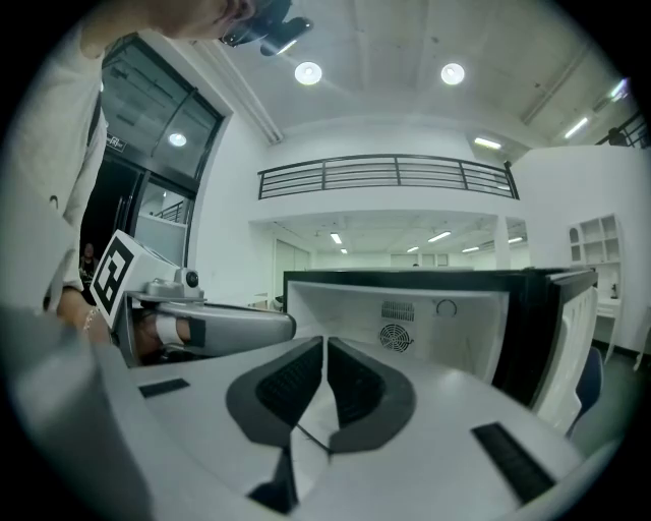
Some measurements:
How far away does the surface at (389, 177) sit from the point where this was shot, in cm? 273.8 centimeters or so.
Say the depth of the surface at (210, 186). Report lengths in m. Maybe 2.045 meters.
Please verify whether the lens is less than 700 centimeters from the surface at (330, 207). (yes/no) yes
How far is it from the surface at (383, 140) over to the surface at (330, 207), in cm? approx 217.6 centimeters
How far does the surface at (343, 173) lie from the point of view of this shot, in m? Maybe 2.944 meters.
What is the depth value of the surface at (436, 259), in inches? The surface at (436, 259) sits about 254.9 inches away.
